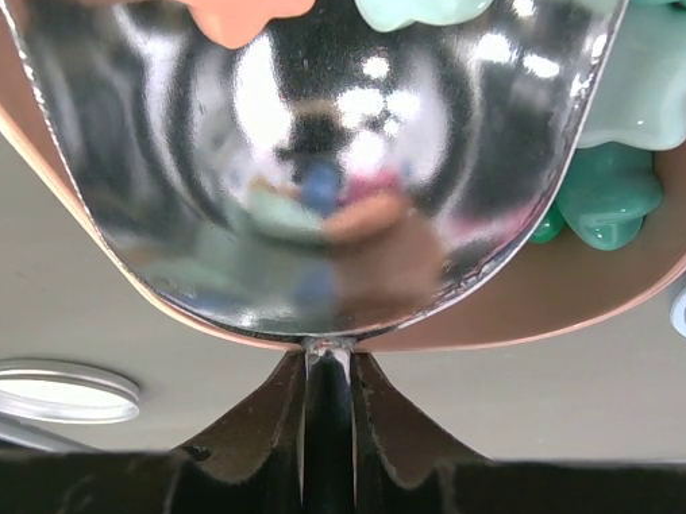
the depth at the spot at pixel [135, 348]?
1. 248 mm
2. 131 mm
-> 1
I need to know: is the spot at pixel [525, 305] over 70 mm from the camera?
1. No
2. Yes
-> 2
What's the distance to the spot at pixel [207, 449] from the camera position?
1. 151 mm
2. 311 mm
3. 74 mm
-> 3
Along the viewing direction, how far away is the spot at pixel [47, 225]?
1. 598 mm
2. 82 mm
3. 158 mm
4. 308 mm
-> 3
